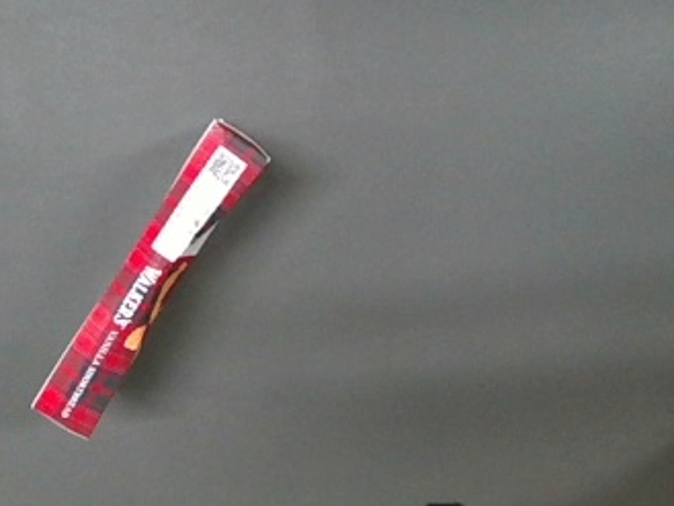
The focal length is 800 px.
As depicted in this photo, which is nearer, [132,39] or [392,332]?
[132,39]

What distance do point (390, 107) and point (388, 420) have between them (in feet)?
0.74

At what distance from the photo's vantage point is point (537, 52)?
1.837 ft

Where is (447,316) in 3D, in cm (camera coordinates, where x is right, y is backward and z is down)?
(7.7, -58.2, 4.6)

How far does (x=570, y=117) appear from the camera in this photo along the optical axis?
57.0 centimetres

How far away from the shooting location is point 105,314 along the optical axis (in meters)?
0.48

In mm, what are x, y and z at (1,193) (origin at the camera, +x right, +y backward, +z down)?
(-232, -527, -41)

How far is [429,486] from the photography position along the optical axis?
2.032 feet

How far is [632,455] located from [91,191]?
440mm

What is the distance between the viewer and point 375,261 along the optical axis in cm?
56.8

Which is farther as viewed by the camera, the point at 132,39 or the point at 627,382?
the point at 627,382

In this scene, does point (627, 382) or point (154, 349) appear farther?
point (627, 382)

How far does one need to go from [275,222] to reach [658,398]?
1.020 ft

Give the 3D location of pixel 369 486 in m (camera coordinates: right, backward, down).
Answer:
(0.023, -0.596, 0.174)

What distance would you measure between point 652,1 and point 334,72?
221 millimetres

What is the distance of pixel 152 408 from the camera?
56.4 cm

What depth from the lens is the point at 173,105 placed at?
533mm

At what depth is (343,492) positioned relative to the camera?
0.59 meters

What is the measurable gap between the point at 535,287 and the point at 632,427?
5.16 inches

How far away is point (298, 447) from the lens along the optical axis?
58.4 cm

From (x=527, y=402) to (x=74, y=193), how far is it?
35.9 centimetres
